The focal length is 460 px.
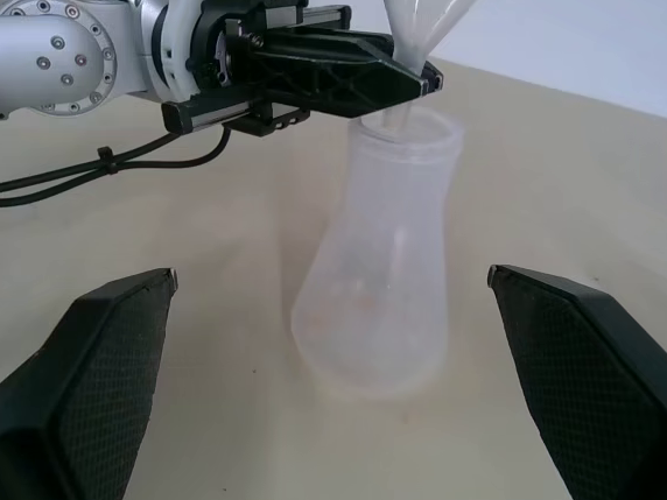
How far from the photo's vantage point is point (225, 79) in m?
0.187

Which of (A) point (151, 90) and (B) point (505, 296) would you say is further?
(A) point (151, 90)

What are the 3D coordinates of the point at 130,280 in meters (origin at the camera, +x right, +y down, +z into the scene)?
(-0.041, 0.006, 0.091)

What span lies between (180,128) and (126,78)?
0.071 m

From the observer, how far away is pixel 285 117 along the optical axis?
193 mm

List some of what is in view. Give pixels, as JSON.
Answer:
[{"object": "bottle", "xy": [384, 269]}]

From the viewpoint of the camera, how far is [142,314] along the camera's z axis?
8.1cm

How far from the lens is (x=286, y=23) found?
0.591ft

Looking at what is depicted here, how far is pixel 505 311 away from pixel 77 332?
8.2 centimetres

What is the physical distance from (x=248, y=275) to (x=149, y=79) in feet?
0.375

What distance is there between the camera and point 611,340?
0.067m

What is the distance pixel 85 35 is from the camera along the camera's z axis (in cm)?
18.9

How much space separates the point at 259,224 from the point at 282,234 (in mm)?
19

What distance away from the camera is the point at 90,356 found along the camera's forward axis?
0.062 meters

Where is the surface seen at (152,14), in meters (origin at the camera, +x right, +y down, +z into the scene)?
(-0.076, -0.099, 0.190)

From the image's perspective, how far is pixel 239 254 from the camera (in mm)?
280

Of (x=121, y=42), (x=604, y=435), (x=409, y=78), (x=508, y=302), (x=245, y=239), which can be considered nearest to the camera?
(x=604, y=435)

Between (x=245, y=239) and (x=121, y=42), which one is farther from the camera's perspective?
(x=245, y=239)
